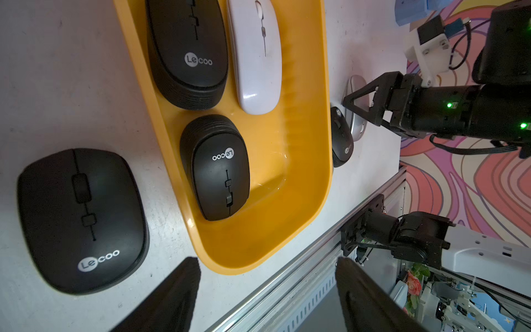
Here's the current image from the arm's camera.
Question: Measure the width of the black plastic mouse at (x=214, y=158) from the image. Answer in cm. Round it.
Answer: 6 cm

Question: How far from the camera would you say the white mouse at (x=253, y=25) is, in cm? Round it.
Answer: 17 cm

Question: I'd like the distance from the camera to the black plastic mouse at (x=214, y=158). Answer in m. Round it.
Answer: 0.16 m

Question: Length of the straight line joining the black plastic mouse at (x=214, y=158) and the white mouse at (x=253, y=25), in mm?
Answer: 119 mm

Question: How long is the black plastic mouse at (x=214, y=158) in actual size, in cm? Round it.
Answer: 9 cm

